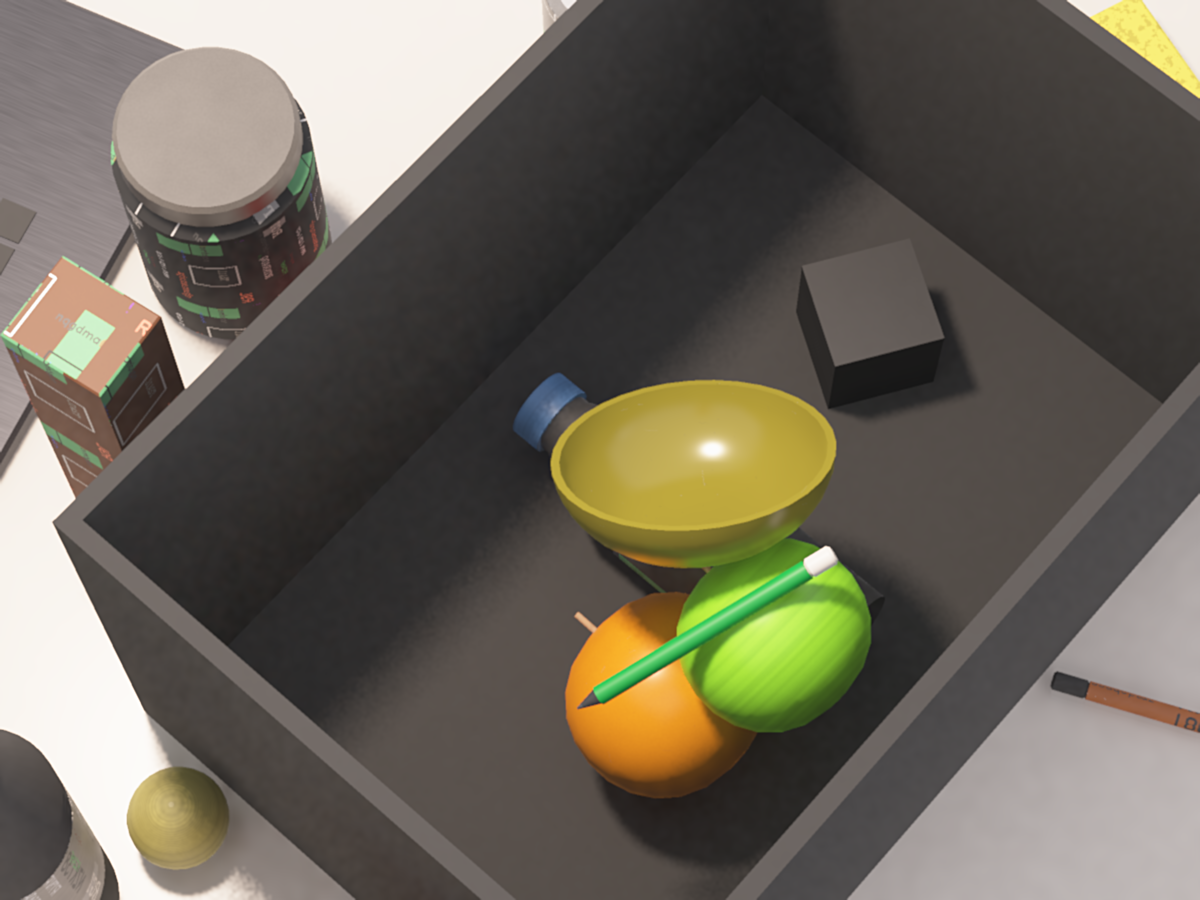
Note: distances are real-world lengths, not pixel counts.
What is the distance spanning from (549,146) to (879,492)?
215mm

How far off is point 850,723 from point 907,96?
25.1cm

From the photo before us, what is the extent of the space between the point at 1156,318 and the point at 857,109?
6.03 inches

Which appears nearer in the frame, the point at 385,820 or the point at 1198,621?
the point at 385,820

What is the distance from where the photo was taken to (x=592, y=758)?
1186 millimetres

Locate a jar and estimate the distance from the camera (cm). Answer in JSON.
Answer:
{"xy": [218, 186], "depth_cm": 120.3}

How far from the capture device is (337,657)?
4.128 feet

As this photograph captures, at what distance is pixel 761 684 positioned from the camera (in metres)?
1.110

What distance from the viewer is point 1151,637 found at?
1.263 m

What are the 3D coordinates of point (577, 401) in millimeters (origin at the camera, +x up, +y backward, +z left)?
(19, -1257, 9)

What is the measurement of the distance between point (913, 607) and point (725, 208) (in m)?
0.193

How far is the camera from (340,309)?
1.113 metres

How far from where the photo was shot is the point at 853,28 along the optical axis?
4.067 feet

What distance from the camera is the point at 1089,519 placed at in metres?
1.047

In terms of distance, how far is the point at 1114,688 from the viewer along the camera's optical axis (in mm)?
1249

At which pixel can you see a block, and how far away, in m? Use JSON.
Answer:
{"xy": [869, 323], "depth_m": 1.261}

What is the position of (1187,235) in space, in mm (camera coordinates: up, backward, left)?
(80, -1171, -219)

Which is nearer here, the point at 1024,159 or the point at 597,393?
the point at 1024,159

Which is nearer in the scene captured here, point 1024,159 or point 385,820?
point 385,820
